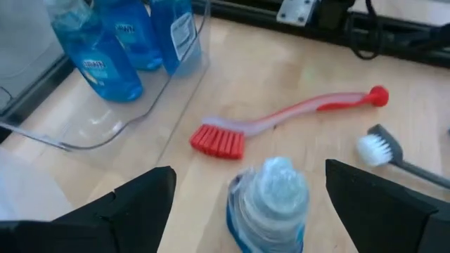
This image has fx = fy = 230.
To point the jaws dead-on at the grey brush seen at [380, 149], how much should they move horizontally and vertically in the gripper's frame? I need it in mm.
158 mm right / 51 mm down.
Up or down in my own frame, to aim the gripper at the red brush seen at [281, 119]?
Down.
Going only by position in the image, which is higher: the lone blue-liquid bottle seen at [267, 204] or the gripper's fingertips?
The gripper's fingertips.
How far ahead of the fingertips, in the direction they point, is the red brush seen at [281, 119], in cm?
18.9 cm.
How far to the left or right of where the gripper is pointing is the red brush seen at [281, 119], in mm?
61 mm right.
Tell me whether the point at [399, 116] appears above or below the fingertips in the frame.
Above.
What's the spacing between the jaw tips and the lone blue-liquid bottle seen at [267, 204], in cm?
1.9 cm.
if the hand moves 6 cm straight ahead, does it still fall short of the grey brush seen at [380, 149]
Yes.
